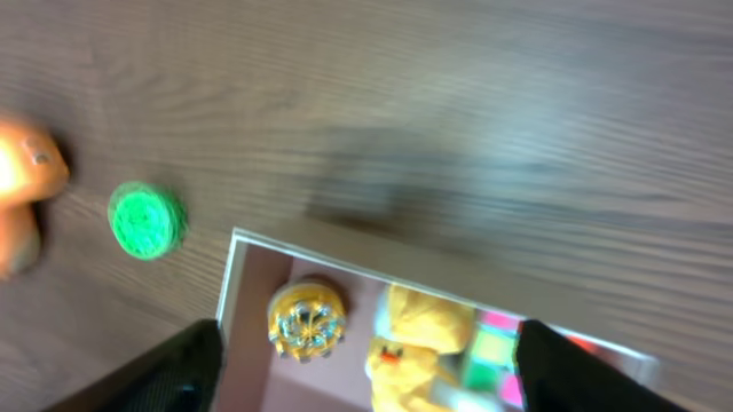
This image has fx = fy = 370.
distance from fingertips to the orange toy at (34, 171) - 31.4 centimeters
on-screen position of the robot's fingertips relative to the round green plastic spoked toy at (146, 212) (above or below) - below
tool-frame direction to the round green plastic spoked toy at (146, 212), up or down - down
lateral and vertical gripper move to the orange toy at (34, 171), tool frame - left 24.9 centimeters, then down 2.1 centimeters
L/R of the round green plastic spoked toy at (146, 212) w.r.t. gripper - left
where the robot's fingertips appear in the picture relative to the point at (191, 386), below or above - above
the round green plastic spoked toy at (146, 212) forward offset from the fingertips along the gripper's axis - 17.7 centimeters
